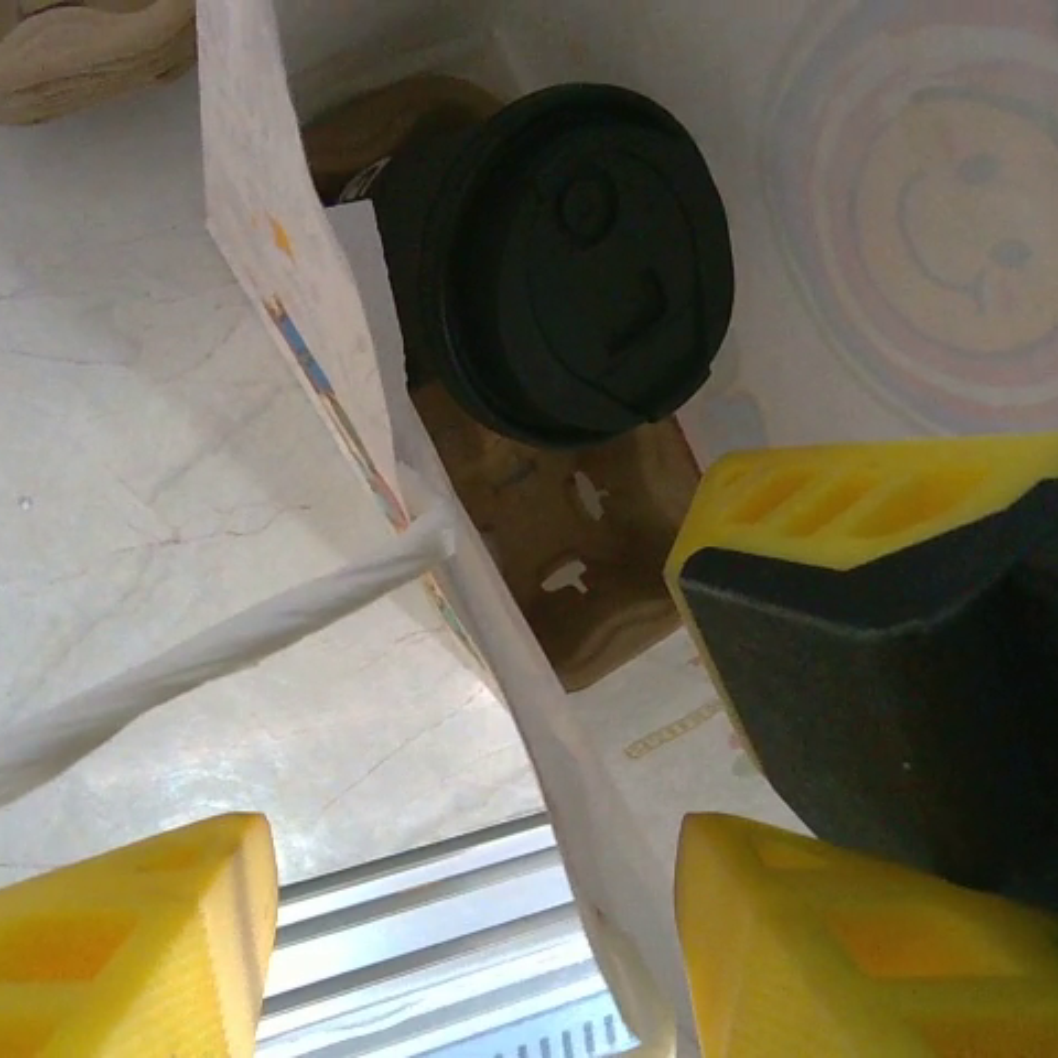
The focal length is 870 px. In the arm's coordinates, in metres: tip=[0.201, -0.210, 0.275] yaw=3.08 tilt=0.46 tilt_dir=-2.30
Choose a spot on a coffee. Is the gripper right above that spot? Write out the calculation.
Coffee: at (580, 252)
Going straight down, the gripper lands at: (276, 559)
Gap right in the image: about 0.059 m
Gap up in the image: about 0.088 m
Image right, in the arm's axes = (cos(yaw), sin(yaw)) = (cos(3.08), sin(3.08)) = (-0.998, 0.062)
Image up, in the arm's axes = (-sin(yaw), cos(yaw)) = (-0.062, -0.998)
Move = gap right * image right + gap up * image up = 0.059 * (-0.998, 0.062) + 0.088 * (-0.062, -0.998) = (-0.064, -0.084) m
New position = tip + move = (0.201, -0.210) + (-0.064, -0.084) = (0.137, -0.294) m
Length of the move = sqrt((-0.064)^2 + (-0.084)^2) = 0.106 m
Lined up (within 0.02 m)? 0.106 >= 0.02, so no
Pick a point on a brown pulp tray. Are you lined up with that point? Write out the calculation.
Brown pulp tray: at (20, 54)
Going straight down, the gripper lands at: (276, 559)
Gap right in the image: about -0.070 m
Gap up in the image: about 0.149 m
Image right, in the arm's axes = (cos(yaw), sin(yaw)) = (cos(3.08), sin(3.08)) = (-0.998, 0.062)
Image up, in the arm's axes = (-sin(yaw), cos(yaw)) = (-0.062, -0.998)
Move = gap right * image right + gap up * image up = -0.070 * (-0.998, 0.062) + 0.149 * (-0.062, -0.998) = (0.061, -0.153) m
New position = tip + move = (0.201, -0.210) + (0.061, -0.153) = (0.262, -0.363) m
Length of the move = sqrt(0.061^2 + (-0.153)^2) = 0.165 m
Lined up (within 0.02 m)? 0.165 >= 0.02, so no
